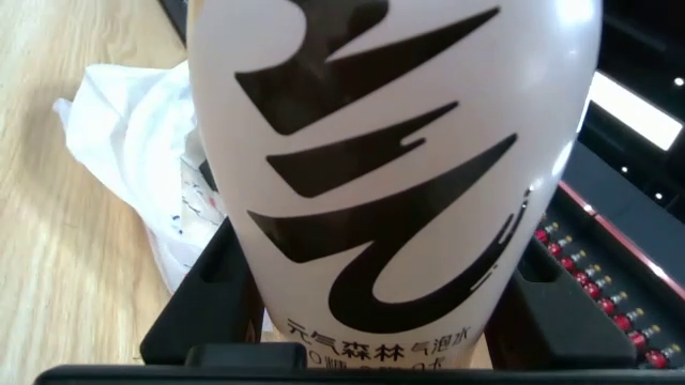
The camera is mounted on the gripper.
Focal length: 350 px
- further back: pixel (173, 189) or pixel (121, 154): Pixel (173, 189)
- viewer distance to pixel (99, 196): 24 cm
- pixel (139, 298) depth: 22 cm
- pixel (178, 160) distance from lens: 35 cm
